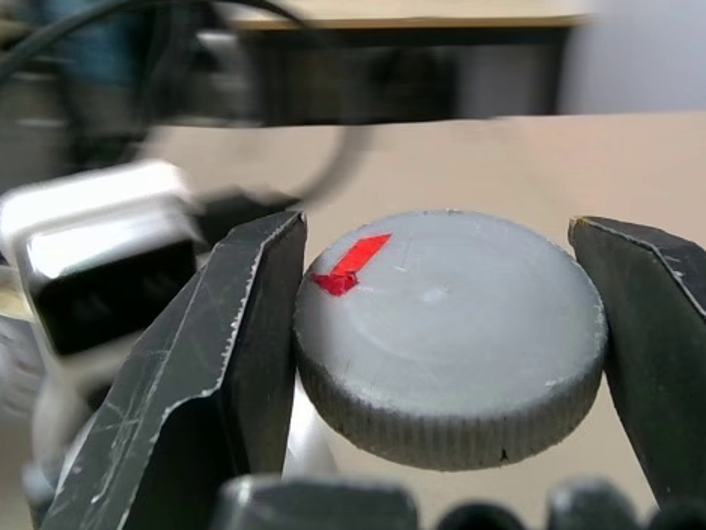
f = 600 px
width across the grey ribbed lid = 42mm
